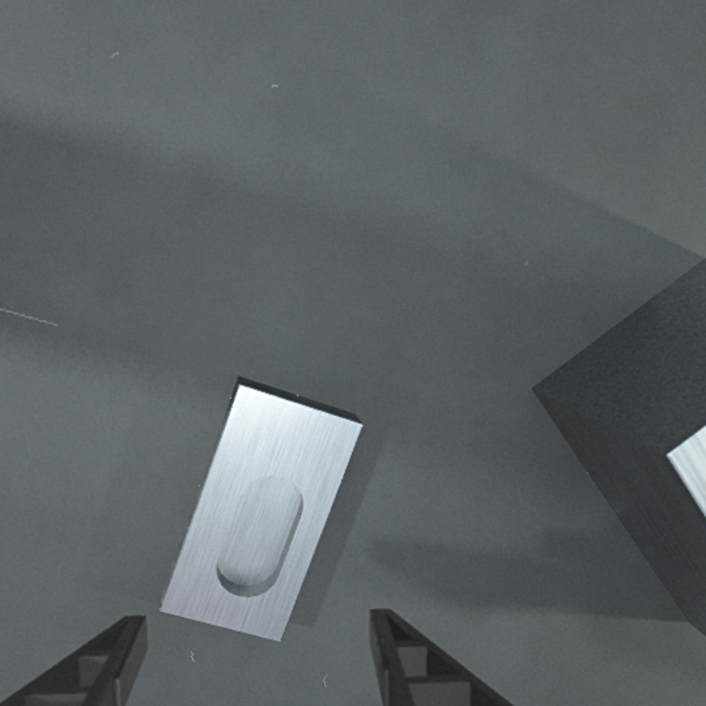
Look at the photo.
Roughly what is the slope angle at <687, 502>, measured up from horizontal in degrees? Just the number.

90

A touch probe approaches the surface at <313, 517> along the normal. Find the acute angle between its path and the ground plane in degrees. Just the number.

90

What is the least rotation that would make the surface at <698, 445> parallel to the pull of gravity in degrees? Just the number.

89

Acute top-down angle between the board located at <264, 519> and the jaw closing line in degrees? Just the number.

69

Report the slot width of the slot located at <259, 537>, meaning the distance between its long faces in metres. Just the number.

0.023

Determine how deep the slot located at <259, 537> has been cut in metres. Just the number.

0.008

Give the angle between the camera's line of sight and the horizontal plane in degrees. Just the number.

75

